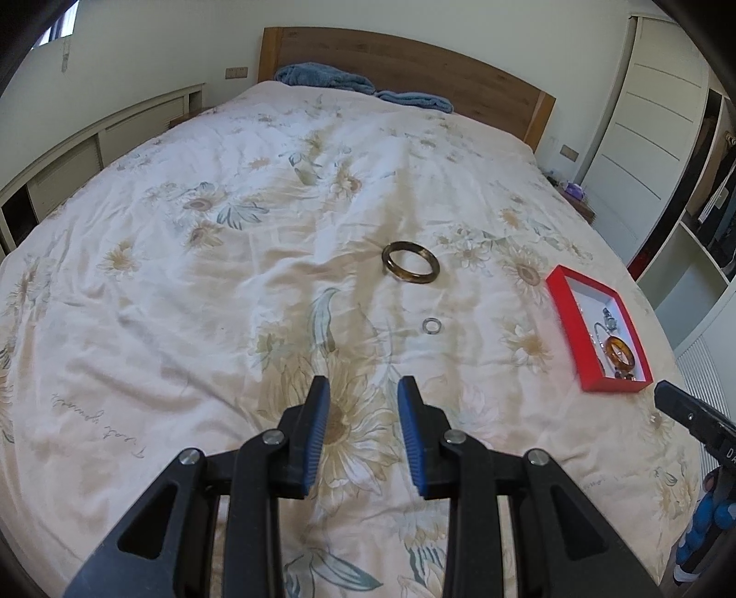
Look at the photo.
How far off is the red box seen at [566, 313] from whoever took this picture, in centimeters? Digits only.
=> 34.2
Camera distance of pixel [330, 241], in centimeters? Digits only.
=> 33.6
For this image, determine the depth of pixel [173, 349]. Use centimeters. Digits only.
=> 20.2
